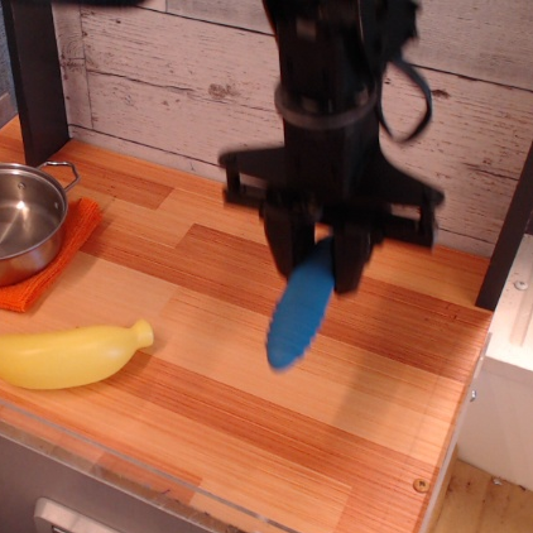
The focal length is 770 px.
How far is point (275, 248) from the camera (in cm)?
37.7
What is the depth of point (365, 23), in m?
0.265
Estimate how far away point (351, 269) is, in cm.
36.4
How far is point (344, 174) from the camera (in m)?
0.325
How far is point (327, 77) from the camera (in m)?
0.289
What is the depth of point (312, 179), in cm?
33.5
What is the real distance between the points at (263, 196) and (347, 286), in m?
0.062
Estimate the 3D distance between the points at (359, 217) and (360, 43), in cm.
9.0
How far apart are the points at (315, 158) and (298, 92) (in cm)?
3.2
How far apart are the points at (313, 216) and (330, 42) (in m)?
0.100
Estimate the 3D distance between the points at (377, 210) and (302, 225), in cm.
5.0
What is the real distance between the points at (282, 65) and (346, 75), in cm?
2.6
